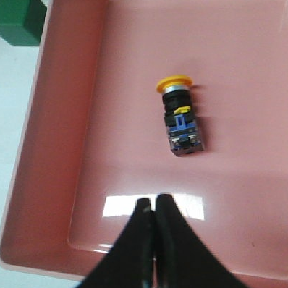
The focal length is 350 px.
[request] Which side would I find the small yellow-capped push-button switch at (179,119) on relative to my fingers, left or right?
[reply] Easy: right.
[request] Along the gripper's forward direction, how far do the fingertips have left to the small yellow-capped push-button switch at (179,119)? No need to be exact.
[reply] 20 centimetres forward.
